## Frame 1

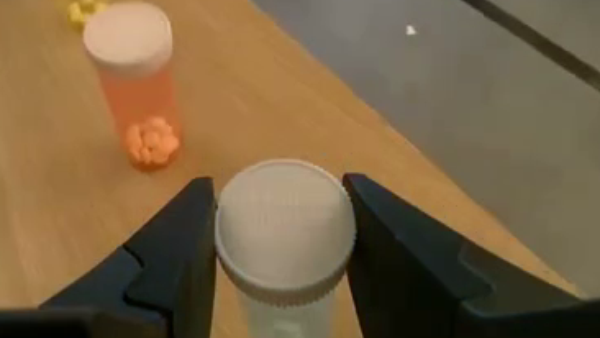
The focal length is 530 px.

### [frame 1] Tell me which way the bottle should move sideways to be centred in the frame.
Right

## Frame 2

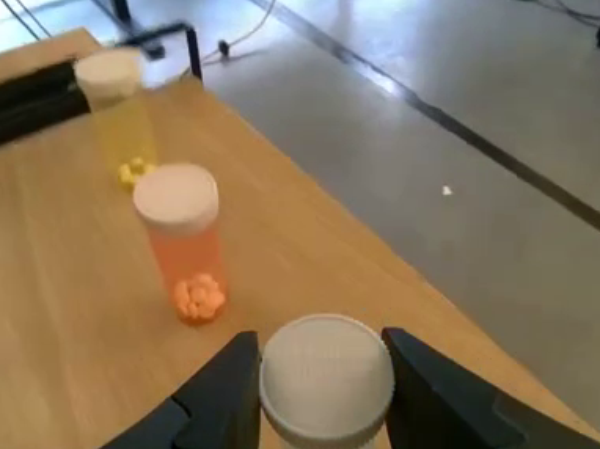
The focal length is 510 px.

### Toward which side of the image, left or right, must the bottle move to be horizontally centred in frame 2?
Right

